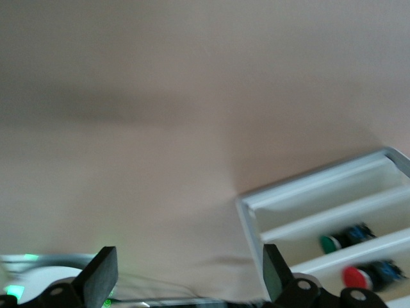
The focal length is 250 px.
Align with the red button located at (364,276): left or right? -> right
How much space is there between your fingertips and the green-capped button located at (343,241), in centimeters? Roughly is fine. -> 34 cm
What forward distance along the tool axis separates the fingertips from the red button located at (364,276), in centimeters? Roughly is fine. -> 17 cm
